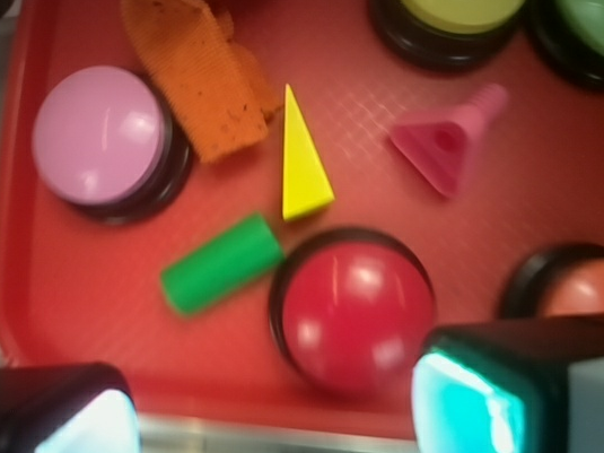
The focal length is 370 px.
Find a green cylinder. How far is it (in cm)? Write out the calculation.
Location: (245, 251)
Edges: (167, 300), (273, 234)
Size in pixels = sqrt((273 - 167)**2 + (300 - 234)**2) = 125 px
True size ~ 6.1 cm
Depth = focal length * true size / size in pixels = 370 * 6.1 / 125 = 18.1 cm
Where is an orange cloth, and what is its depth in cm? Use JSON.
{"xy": [212, 83], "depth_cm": 18.0}
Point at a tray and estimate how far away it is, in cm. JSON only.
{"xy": [566, 166], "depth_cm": 19.8}
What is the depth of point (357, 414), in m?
0.195
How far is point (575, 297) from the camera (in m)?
0.166
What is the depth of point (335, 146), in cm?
20.3
